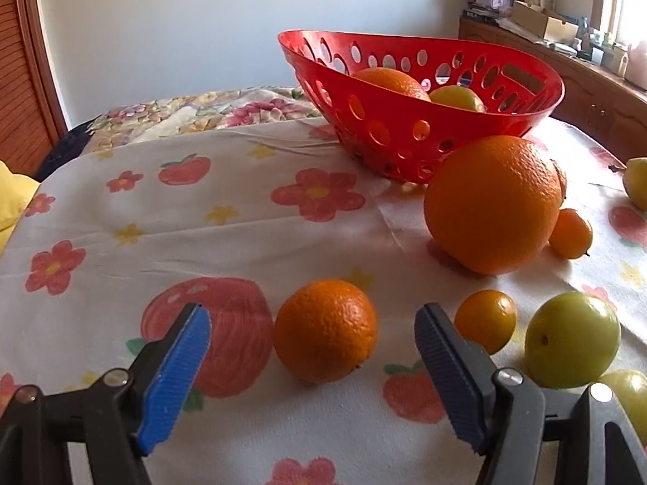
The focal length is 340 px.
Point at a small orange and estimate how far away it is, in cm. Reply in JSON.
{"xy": [325, 331], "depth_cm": 12.5}
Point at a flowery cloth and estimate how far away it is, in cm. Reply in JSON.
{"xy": [228, 228], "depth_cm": 23.0}
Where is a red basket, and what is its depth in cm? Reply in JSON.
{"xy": [420, 111], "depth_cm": 17.9}
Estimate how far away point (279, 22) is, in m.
1.674
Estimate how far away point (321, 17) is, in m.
1.691
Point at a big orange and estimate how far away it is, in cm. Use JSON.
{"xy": [492, 202], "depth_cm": 15.3}
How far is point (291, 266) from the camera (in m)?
0.203
